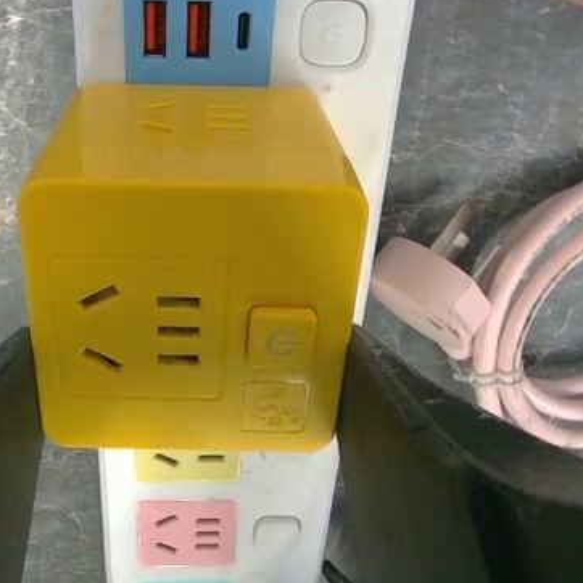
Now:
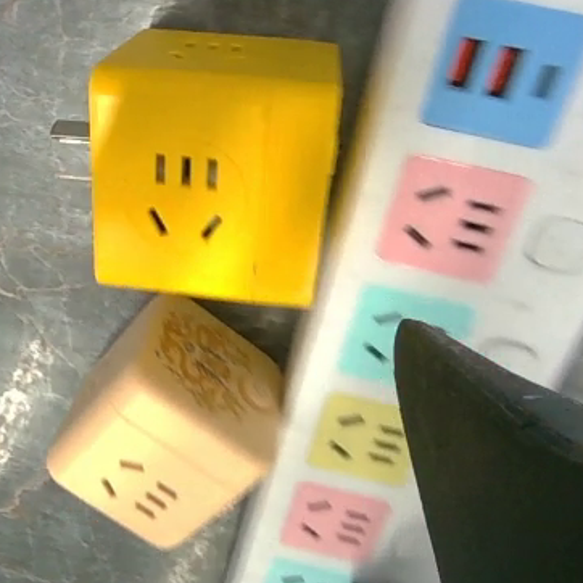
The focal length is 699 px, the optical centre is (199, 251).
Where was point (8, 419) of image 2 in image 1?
out of view
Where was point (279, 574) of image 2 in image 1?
out of view
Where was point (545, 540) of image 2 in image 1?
on the gripper
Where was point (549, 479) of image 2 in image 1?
on the gripper
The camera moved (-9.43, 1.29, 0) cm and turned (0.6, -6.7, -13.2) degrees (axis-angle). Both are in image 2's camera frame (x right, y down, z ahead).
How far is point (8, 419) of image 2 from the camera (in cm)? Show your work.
In image 1: out of view, so can't triangulate
Estimated depth ≈ 29.7 cm
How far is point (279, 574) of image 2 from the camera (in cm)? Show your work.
In image 1: out of view, so can't triangulate
Estimated depth ≈ 26.9 cm
